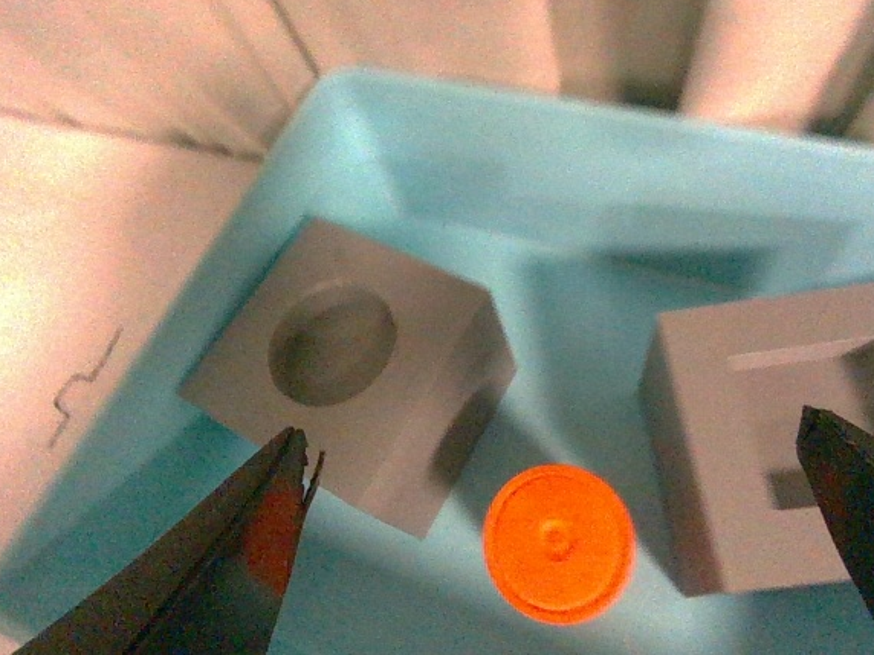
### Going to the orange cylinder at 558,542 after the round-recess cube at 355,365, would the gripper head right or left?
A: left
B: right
B

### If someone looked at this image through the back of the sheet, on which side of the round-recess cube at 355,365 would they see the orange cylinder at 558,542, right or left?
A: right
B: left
B

